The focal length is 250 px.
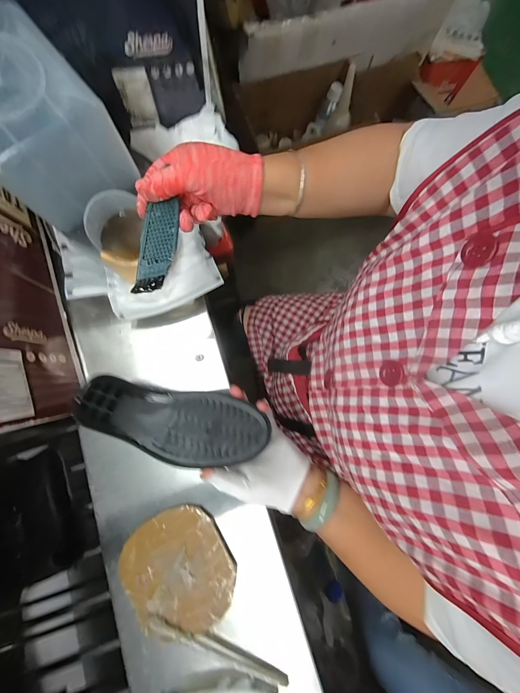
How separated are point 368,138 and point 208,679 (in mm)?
703

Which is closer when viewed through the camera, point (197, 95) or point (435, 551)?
point (435, 551)

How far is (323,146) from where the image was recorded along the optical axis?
0.289 meters

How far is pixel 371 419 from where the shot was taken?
238mm

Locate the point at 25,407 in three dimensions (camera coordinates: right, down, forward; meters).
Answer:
(-0.273, 0.071, 0.296)

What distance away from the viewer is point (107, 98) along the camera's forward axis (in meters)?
0.391

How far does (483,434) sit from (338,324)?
0.546 ft

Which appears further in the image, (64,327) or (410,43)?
(410,43)

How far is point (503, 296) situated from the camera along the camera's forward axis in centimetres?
17.7

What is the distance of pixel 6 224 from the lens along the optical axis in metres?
0.353

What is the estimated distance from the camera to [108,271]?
38.4cm

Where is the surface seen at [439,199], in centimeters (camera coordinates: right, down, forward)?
(15.9, -13.1, 22.5)

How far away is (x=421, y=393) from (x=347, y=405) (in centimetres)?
7.2

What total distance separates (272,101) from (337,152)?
3.144 feet

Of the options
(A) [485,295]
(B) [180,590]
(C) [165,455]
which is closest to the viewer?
(A) [485,295]

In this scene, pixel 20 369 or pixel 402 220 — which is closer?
pixel 402 220

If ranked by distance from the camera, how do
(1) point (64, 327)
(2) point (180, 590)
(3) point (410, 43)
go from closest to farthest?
(2) point (180, 590) < (1) point (64, 327) < (3) point (410, 43)

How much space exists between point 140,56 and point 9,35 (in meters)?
0.155

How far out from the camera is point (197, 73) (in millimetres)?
376

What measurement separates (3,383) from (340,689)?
1003 millimetres

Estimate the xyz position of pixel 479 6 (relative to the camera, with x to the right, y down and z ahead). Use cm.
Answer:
(95.1, -147.2, 110.0)

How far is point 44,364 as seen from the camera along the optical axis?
1.119 feet

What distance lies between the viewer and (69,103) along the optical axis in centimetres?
24.8
